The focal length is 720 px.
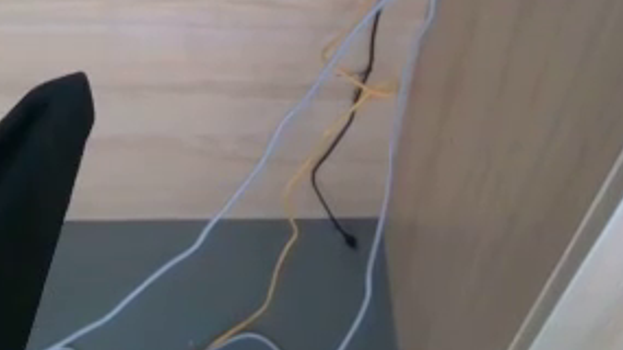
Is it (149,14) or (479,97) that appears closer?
(479,97)

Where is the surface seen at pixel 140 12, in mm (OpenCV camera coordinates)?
(-225, -217, 966)

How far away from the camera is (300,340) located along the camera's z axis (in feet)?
3.88

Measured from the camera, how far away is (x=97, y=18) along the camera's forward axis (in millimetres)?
974

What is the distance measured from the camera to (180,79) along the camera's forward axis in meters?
1.06

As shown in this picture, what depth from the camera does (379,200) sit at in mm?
1280

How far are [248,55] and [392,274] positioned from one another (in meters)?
0.44

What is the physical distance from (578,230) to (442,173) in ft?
1.27

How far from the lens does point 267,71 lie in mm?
1051

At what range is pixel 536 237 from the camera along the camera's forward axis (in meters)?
0.59

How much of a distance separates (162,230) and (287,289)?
0.802 ft

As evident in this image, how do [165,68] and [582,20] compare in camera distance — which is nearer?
[582,20]

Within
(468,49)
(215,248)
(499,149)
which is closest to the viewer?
(499,149)

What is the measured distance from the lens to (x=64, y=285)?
1.23 m

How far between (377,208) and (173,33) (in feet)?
1.63

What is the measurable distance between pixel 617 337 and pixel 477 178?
0.21 meters

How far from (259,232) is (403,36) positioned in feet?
1.53

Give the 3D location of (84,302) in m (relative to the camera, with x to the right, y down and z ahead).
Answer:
(-0.365, 0.207, 1.207)

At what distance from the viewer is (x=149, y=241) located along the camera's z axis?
1274 mm

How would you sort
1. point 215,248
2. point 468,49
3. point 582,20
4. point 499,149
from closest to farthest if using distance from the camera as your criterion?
point 582,20 < point 499,149 < point 468,49 < point 215,248

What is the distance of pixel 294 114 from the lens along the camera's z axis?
111.9cm

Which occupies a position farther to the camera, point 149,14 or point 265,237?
point 265,237

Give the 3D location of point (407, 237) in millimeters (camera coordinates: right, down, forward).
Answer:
(146, 93, 1096)
